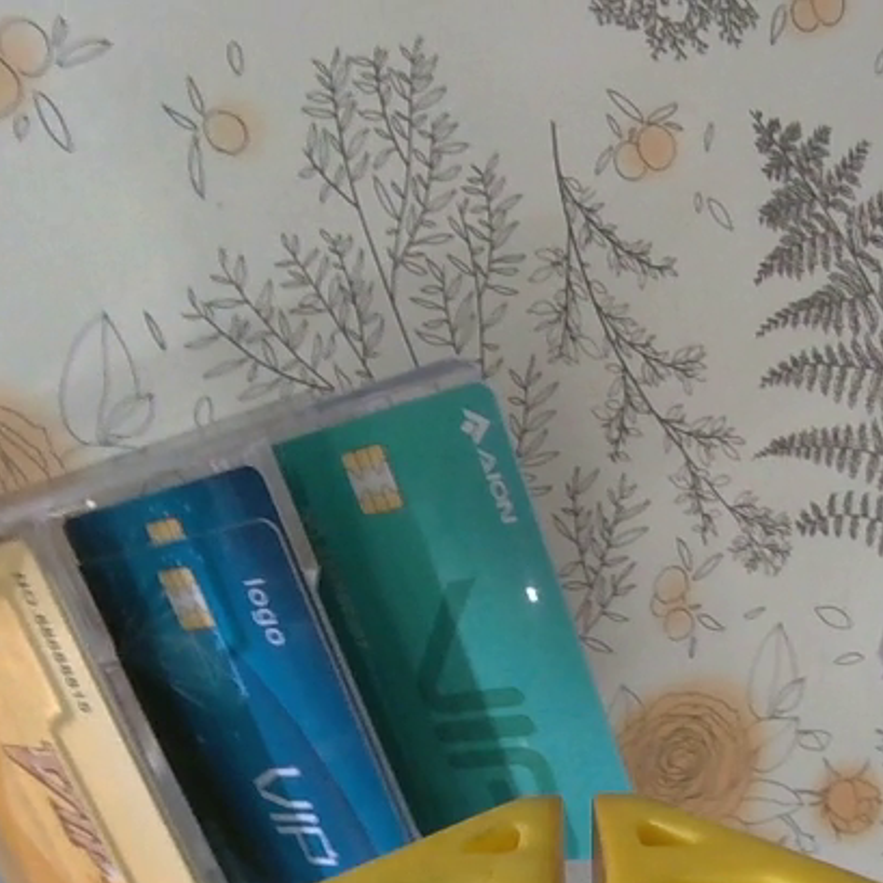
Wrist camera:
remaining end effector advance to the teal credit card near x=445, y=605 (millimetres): 51
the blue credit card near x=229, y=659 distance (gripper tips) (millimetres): 76
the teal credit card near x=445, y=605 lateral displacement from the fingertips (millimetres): 21 to the left
